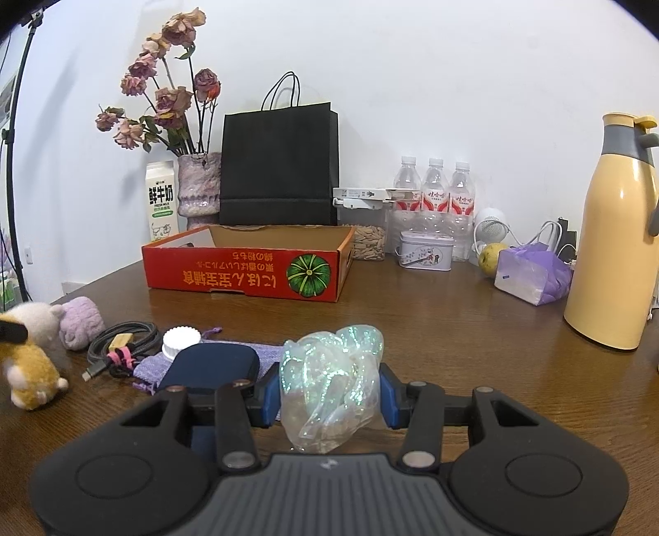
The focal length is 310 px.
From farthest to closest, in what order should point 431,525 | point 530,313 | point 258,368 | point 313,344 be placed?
1. point 530,313
2. point 258,368
3. point 313,344
4. point 431,525

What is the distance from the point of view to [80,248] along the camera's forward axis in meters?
0.88

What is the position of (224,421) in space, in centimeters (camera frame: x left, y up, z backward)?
(2.8, -3.2, -7.1)

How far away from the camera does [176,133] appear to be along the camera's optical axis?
0.57 metres

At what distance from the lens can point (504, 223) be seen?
0.56 meters

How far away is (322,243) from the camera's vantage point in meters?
0.60

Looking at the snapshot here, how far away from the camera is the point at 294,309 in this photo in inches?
15.05

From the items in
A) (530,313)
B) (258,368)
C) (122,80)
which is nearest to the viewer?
(258,368)

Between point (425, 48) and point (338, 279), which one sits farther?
point (425, 48)

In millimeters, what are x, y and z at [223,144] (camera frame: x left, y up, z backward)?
(235, 333, -578)

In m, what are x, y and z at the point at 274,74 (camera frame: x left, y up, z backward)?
(0.139, 0.544, -0.595)

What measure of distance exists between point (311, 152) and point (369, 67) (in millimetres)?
281

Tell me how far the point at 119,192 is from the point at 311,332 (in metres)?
0.88

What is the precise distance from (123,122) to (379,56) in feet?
1.96

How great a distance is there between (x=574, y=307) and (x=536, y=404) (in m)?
0.21

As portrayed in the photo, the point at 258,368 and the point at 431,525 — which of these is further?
the point at 258,368

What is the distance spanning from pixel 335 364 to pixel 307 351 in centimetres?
1.4

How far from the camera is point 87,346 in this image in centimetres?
26.4

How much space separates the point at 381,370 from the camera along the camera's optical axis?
0.13m

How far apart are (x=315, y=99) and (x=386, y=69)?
184 millimetres

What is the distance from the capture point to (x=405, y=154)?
2.038 feet

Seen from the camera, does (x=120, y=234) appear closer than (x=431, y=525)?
No

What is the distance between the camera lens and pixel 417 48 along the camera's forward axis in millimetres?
515
